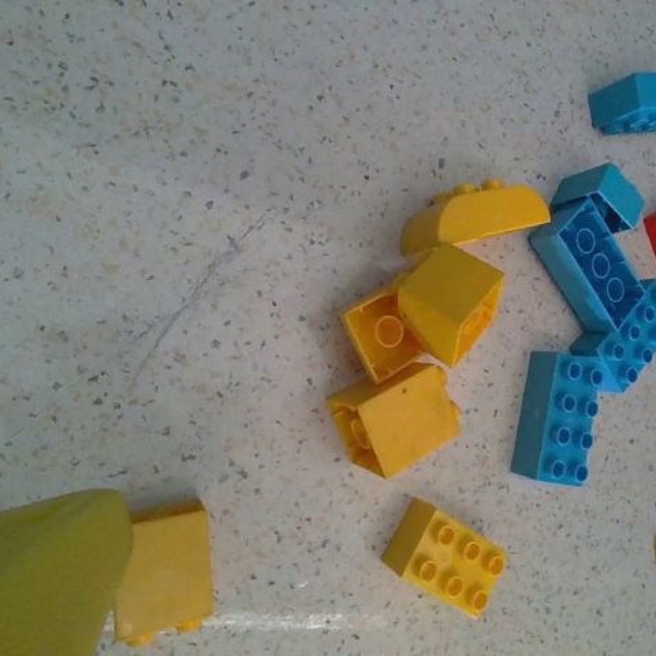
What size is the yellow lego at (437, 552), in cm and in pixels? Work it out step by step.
Physical size: about 5.2 cm
Edge pixels: (397, 530), (495, 584)
Apparent size = sqrt((495 - 397)^2 + (584 - 530)^2) = 112 px
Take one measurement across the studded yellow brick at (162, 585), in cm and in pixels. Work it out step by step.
Physical size: about 4.0 cm
Edge pixels: (157, 509), (165, 629)
Apparent size = sqrt((165 - 157)^2 + (629 - 509)^2) = 120 px
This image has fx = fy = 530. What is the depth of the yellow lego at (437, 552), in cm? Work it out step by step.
Depth = focal length * physical size / apparent size = 530 * 5.2 / 112 = 24.6 cm
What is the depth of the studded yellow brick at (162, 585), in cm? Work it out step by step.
Depth = focal length * physical size / apparent size = 530 * 4.0 / 120 = 17.7 cm
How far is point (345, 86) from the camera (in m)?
0.232
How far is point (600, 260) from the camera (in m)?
0.275
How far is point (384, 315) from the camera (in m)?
0.216
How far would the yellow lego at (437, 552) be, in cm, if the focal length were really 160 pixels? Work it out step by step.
Depth = focal length * physical size / apparent size = 160 * 5.2 / 112 = 7.4 cm
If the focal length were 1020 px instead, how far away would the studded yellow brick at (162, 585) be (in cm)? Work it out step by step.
Depth = focal length * physical size / apparent size = 1020 * 4.0 / 120 = 34.0 cm
